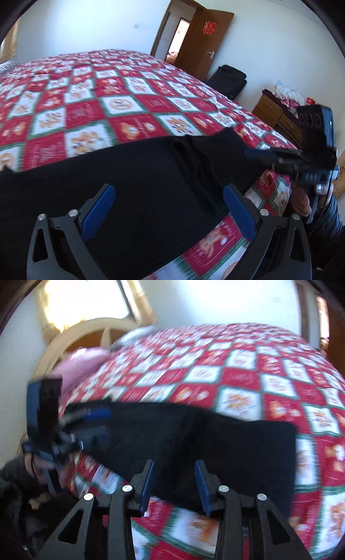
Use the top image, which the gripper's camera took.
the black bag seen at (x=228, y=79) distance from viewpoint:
180.8 centimeters
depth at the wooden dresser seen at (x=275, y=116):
105.7 centimeters
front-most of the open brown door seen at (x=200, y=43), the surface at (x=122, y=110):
the surface at (x=122, y=110)
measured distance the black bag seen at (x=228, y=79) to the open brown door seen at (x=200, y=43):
100.9 centimeters
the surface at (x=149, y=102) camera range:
31.7 centimeters
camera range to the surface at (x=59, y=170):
11.1 centimeters
